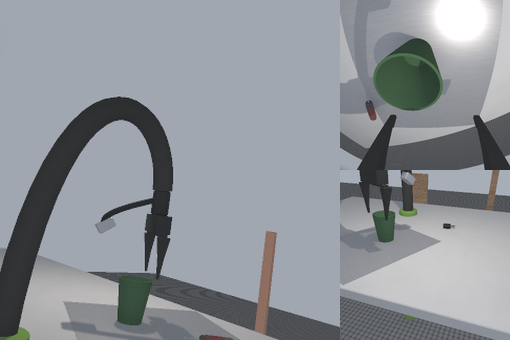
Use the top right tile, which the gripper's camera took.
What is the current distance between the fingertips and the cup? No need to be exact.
around 8 centimeters

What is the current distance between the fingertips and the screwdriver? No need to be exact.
around 20 centimeters

